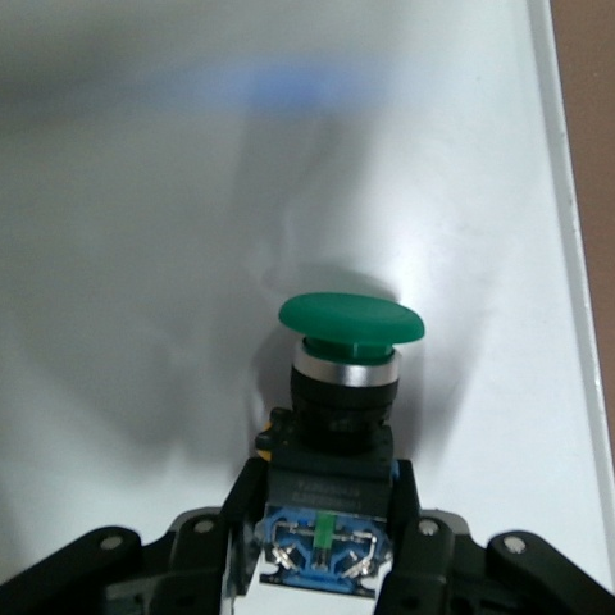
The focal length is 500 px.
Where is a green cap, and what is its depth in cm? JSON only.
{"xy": [349, 327], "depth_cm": 12.2}
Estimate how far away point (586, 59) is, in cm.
18.2
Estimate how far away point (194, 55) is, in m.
0.153
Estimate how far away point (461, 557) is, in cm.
11.2
